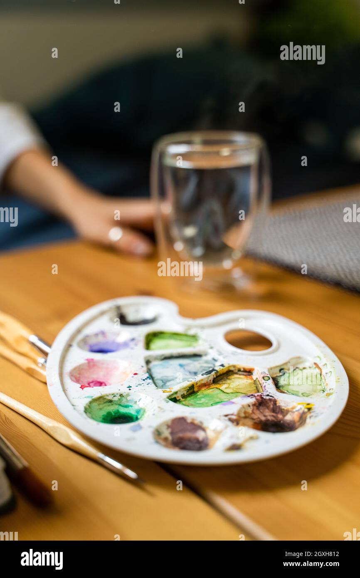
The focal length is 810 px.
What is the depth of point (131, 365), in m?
0.540
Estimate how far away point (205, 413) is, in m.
0.490
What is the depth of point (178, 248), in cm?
73.3
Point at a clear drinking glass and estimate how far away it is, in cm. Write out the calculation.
Location: (210, 203)
Edge pixels: (203, 284), (215, 130)
Span in the image = sqrt((215 - 203)**2 + (284 - 130)**2) = 154 px
Real span ~ 13.6 cm
Distance = focal length * real span / span in the image = 810 * 13.6 / 154 = 71.5 cm
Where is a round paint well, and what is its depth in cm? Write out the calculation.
Location: (100, 373)
Edge pixels: (69, 376), (131, 370)
Span in the image = sqrt((131 - 69)**2 + (376 - 370)**2) = 62 px
Real span ~ 4.2 cm
Distance = focal length * real span / span in the image = 810 * 4.2 / 62 = 54.9 cm
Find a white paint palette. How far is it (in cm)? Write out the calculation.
Location: (192, 382)
Edge pixels: (47, 368), (345, 398)
Span in the image = sqrt((345 - 47)**2 + (398 - 368)**2) = 300 px
Real span ~ 19.4 cm
Distance = focal length * real span / span in the image = 810 * 19.4 / 300 = 52.4 cm
